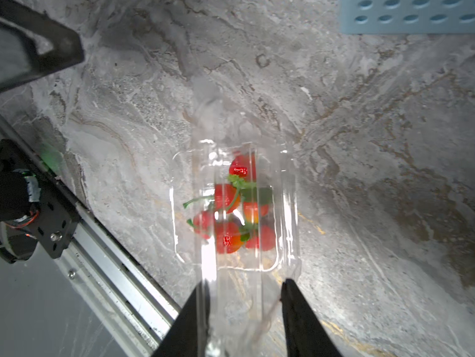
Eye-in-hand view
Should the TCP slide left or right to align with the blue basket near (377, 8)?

right

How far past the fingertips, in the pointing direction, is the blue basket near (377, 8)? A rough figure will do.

around 11 centimetres

